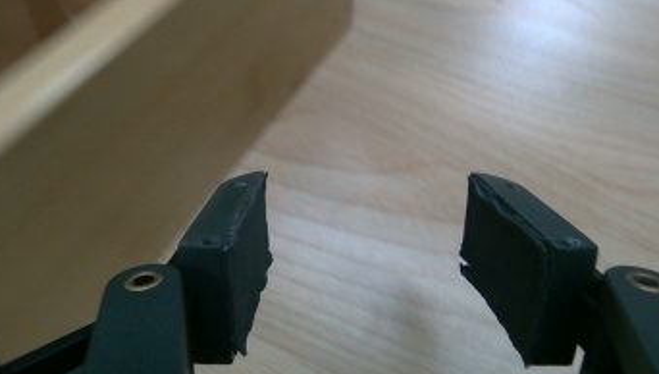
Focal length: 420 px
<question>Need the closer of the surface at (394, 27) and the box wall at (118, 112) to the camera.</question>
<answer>the box wall at (118, 112)</answer>
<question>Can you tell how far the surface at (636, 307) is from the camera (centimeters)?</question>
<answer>6.1 centimeters</answer>
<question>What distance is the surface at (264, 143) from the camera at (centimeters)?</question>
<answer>16.5 centimeters</answer>
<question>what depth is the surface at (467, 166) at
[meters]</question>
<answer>0.160 meters</answer>
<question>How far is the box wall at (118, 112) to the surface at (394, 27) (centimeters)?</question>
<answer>14.0 centimeters</answer>
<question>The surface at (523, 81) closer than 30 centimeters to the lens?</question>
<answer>yes</answer>
